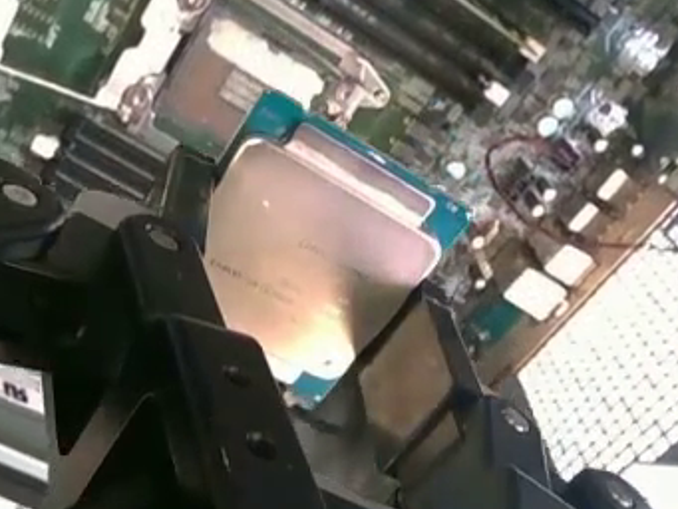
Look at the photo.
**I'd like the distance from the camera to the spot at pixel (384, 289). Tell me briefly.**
I'd say 14.4 centimeters.

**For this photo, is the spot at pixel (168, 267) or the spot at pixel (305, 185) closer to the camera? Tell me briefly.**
It looks like the spot at pixel (168, 267) is nearer.

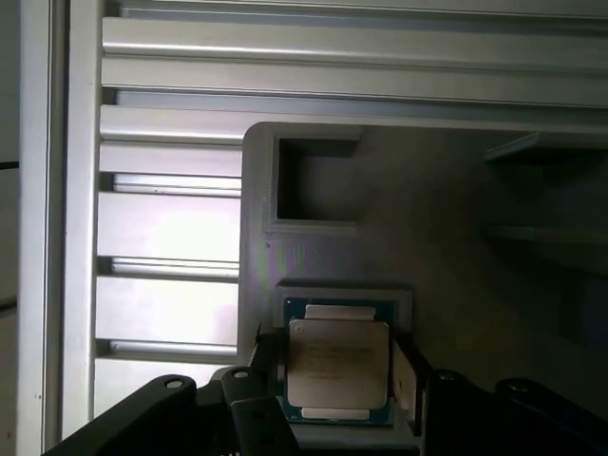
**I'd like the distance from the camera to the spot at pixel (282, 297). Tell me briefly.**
I'd say 16.2 centimeters.

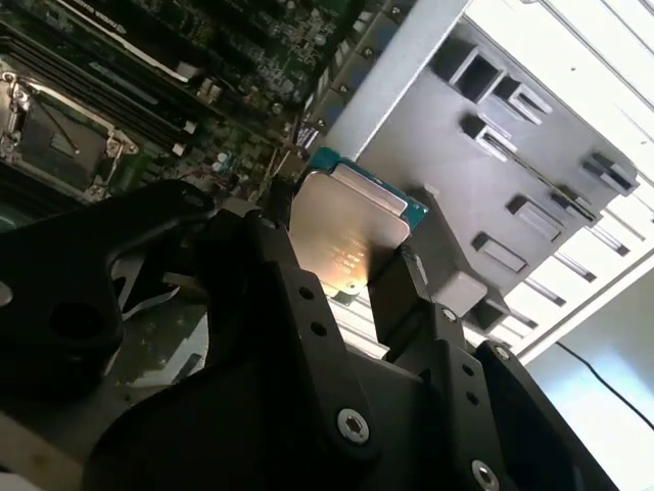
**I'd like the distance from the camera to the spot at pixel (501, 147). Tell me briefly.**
I'd say 32.3 centimeters.

